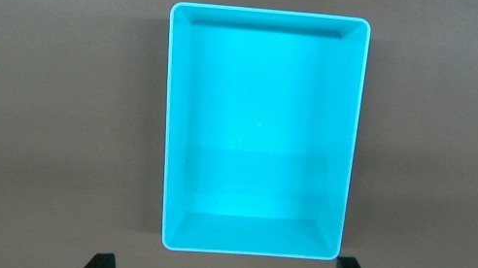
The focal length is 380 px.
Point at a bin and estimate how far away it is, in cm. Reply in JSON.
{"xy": [266, 15], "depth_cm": 43.0}
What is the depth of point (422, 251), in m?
0.617
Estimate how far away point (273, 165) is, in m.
0.584
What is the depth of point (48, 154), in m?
0.579
